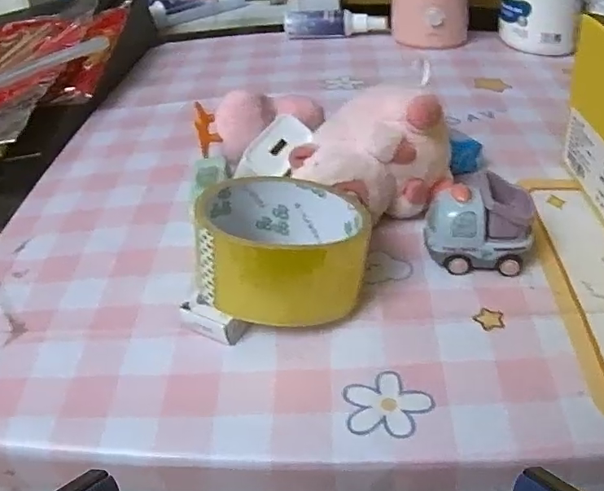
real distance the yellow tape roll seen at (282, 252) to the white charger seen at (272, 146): 4.4 inches.
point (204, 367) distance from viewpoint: 11.6 inches.
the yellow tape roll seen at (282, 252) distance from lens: 11.1 inches.
